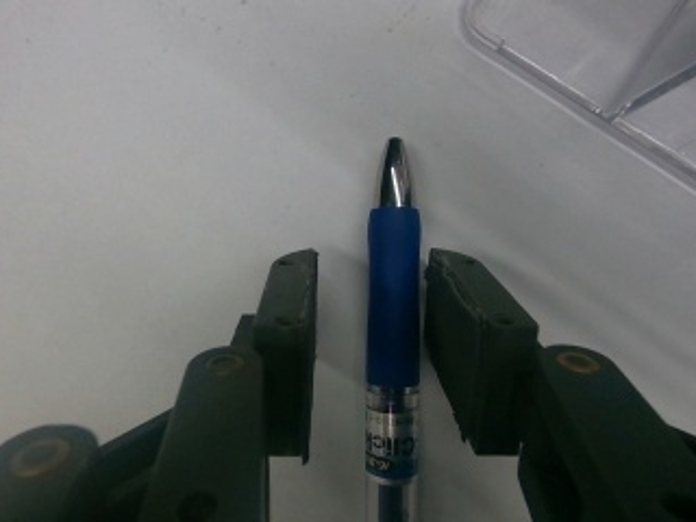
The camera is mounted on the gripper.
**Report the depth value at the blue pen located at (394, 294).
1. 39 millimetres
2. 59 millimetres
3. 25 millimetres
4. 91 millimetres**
4

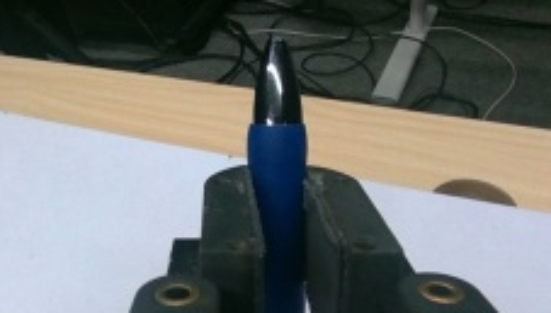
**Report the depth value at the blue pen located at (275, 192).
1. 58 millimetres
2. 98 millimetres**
2

